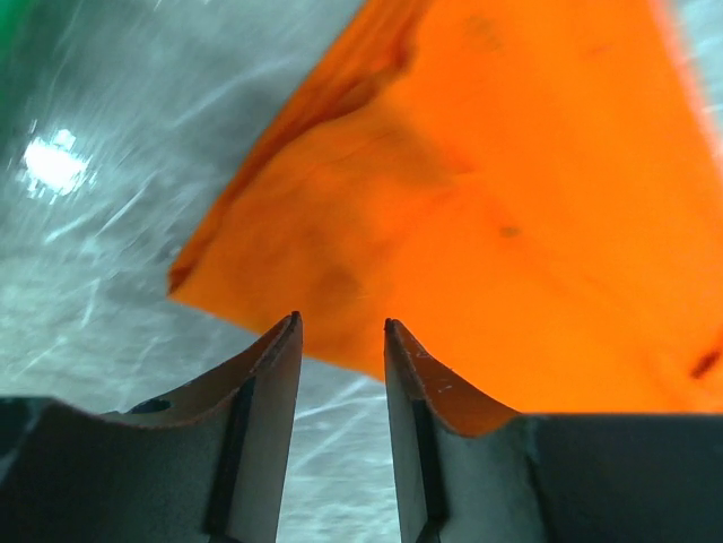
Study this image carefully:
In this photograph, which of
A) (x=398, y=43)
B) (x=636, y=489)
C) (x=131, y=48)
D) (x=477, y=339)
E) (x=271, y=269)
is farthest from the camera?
(x=477, y=339)

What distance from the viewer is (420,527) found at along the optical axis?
0.074m

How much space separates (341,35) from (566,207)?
0.447 feet

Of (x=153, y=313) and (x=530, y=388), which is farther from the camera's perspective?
(x=530, y=388)

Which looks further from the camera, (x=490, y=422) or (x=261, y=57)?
(x=261, y=57)

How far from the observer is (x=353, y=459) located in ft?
0.819

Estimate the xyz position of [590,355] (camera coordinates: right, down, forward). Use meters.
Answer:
(0.147, 0.052, 0.281)

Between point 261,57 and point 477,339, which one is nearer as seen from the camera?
point 261,57

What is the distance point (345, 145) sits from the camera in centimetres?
16.3

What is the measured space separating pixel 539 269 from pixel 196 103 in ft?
0.583

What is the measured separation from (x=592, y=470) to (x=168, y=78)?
148mm

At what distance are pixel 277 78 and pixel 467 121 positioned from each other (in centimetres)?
7.5

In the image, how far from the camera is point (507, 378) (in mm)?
260

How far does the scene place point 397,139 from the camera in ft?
0.548

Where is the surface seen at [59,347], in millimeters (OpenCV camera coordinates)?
(-110, 27, 160)

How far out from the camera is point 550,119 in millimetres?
189

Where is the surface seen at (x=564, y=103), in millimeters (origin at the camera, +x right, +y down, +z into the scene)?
(87, -73, 188)

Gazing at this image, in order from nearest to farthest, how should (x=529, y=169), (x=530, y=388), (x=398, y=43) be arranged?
(x=398, y=43) < (x=529, y=169) < (x=530, y=388)

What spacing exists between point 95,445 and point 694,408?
43.9 centimetres

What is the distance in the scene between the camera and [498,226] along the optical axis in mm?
206

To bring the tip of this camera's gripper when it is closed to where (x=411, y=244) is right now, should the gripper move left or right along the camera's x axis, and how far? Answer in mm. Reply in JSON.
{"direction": "right", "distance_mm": 28}

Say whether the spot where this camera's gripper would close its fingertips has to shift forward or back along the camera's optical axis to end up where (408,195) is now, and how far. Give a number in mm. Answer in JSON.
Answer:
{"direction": "forward", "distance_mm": 33}

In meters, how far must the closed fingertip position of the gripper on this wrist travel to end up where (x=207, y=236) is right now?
0.060

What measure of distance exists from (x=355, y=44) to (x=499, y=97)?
0.210ft

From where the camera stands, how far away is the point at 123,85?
5.18 inches

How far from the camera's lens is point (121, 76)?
0.427ft

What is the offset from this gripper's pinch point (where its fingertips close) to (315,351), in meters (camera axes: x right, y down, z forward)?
(-0.014, 0.017, 0.051)
